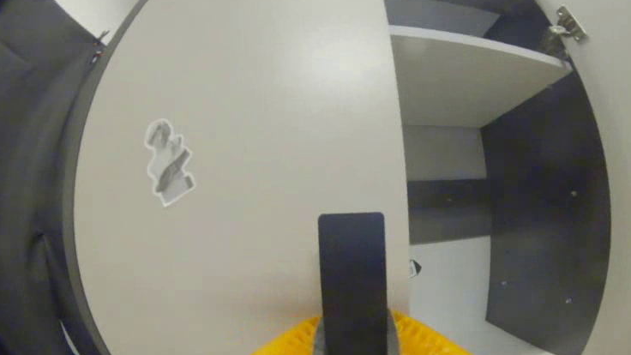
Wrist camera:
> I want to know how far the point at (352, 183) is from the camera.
around 16.7 cm
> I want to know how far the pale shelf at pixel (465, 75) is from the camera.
around 28.7 cm
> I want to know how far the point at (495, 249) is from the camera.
around 40.4 cm
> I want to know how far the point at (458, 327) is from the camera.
around 40.5 cm
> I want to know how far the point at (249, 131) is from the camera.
around 17.7 cm
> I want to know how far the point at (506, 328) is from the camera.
around 32.9 cm
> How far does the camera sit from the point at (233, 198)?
around 16.9 cm
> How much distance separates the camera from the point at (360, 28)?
around 19.2 cm
